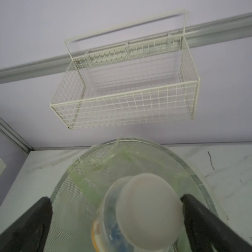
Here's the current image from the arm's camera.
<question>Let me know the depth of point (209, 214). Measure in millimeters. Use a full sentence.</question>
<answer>From the viewpoint of this photo, point (209, 214) is 77mm away.</answer>
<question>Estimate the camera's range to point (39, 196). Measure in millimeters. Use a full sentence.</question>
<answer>The depth of point (39, 196) is 558mm.</answer>
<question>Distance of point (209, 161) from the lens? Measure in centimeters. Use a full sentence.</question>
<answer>In this image, the depth of point (209, 161) is roughly 52.8cm.</answer>
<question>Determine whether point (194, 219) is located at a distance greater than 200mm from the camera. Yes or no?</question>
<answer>No</answer>
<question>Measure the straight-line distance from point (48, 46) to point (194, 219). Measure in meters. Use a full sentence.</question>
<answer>Point (48, 46) and point (194, 219) are 0.437m apart.</answer>
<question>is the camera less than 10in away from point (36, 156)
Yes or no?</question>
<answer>No</answer>
